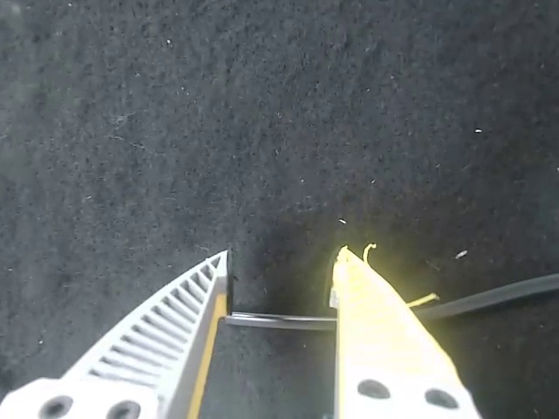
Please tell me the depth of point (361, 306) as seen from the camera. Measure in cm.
9.7

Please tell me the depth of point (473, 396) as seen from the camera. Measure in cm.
12.2

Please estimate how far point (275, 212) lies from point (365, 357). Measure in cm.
6.6

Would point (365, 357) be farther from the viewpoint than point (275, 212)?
nope

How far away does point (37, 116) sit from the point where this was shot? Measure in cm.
16.1

